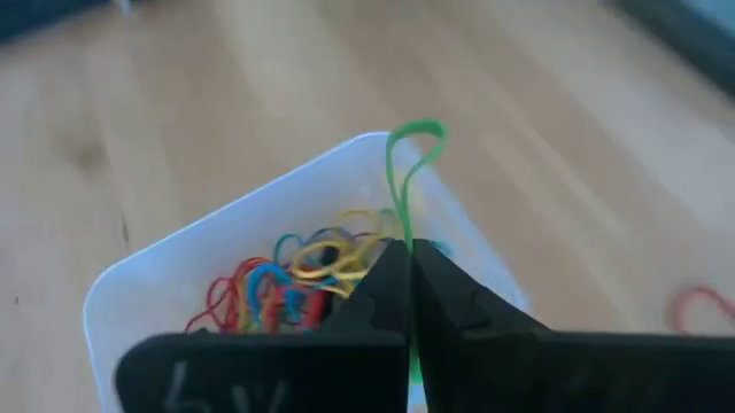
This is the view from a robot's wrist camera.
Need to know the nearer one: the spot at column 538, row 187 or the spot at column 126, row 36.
the spot at column 538, row 187
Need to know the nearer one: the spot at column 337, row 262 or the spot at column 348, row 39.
the spot at column 337, row 262
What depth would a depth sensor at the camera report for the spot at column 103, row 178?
32.2cm
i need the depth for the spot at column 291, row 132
32.7cm
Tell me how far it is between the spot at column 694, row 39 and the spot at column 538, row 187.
21.4cm
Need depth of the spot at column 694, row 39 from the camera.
33.1cm
